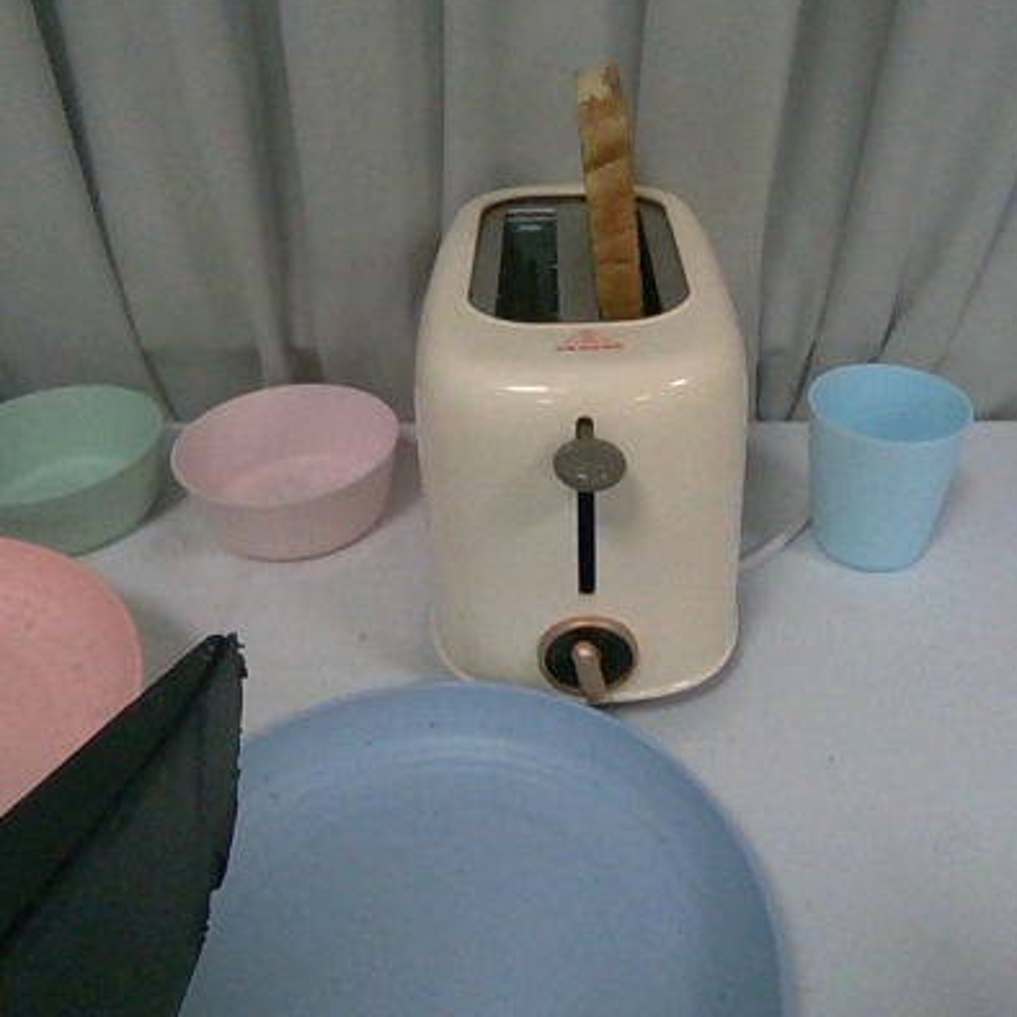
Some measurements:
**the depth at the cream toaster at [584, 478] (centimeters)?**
roughly 34.1 cm

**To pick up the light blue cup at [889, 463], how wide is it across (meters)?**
roughly 0.066 m

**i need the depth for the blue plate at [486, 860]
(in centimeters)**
roughly 36.6 cm

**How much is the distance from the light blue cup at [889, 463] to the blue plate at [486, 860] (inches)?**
roughly 9.6 in

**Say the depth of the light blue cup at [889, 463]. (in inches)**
roughly 18.2 in

